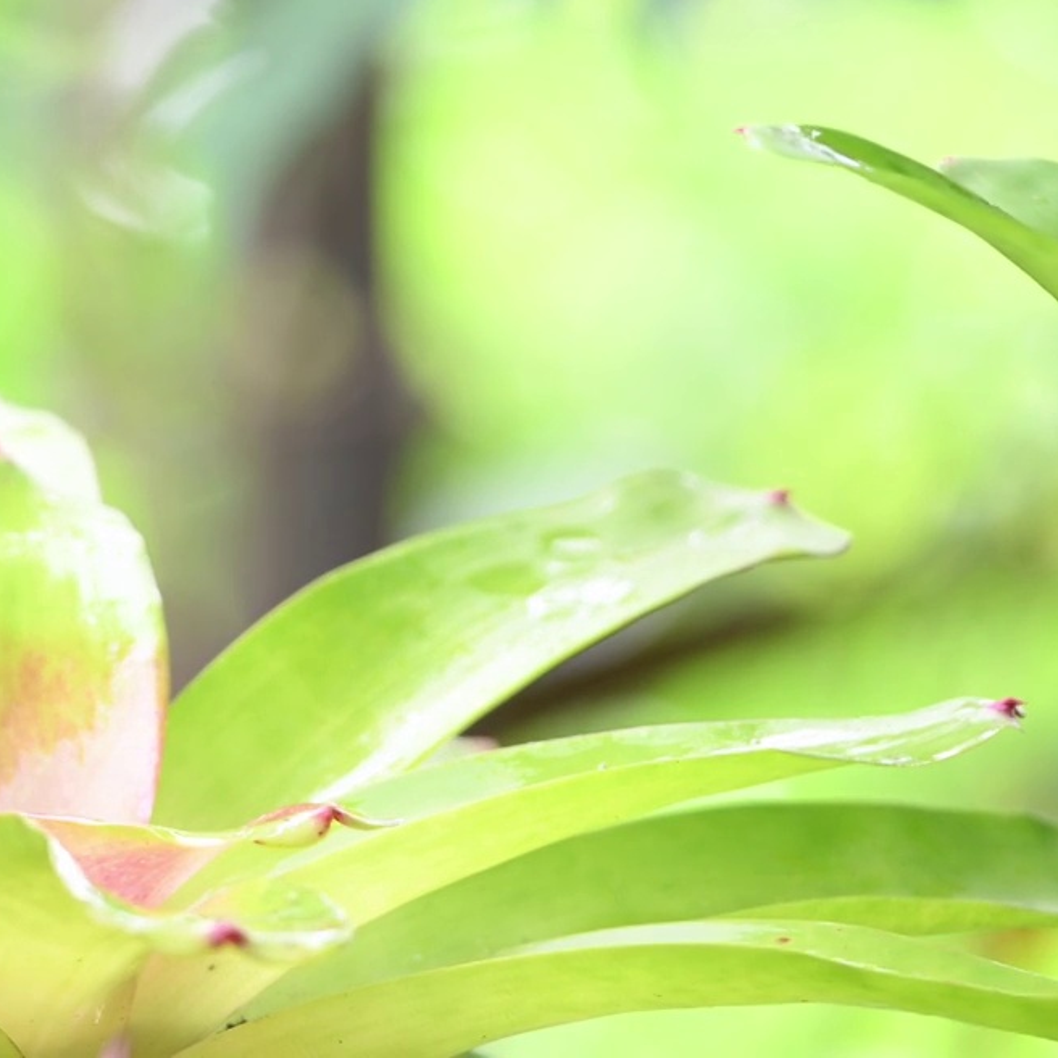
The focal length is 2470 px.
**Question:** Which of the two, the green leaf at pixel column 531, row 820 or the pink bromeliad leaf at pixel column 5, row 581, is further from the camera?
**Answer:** the pink bromeliad leaf

